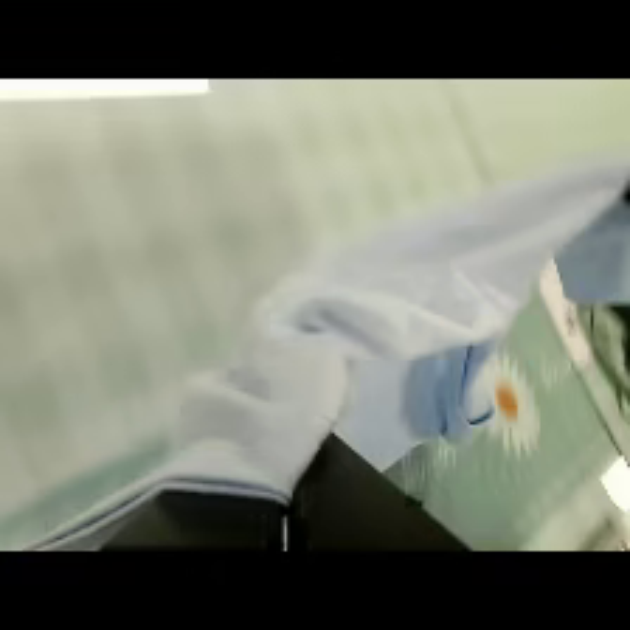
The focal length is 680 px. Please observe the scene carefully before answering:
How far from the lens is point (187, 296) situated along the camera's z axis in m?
0.62

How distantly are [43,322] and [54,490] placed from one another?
132 mm

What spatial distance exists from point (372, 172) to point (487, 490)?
0.40 m

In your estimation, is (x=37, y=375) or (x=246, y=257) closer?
(x=37, y=375)

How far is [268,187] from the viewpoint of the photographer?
0.72 metres

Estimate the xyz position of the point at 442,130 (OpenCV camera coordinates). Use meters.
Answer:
(0.212, -0.278, 0.961)

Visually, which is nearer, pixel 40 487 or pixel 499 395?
pixel 40 487

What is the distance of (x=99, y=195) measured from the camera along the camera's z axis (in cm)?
59.5

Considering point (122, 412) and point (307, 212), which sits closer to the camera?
point (122, 412)

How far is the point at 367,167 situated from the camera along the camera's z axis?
832 millimetres

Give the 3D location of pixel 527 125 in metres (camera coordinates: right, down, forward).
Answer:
(0.387, -0.333, 1.118)

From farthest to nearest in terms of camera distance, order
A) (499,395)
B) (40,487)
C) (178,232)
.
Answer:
(499,395) > (178,232) > (40,487)

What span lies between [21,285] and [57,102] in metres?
0.17

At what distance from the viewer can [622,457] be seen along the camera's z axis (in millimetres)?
911

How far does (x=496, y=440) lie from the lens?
78.9cm

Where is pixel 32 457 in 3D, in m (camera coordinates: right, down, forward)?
(-0.193, 0.097, 0.500)

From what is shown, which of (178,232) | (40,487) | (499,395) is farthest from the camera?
(499,395)

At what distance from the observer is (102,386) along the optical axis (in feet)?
1.80

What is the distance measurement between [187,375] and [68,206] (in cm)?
17.6

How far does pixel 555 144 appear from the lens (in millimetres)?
1147

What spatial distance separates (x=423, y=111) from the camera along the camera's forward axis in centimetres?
94.6

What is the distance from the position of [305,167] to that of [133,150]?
0.21 meters

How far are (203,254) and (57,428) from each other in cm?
21.8
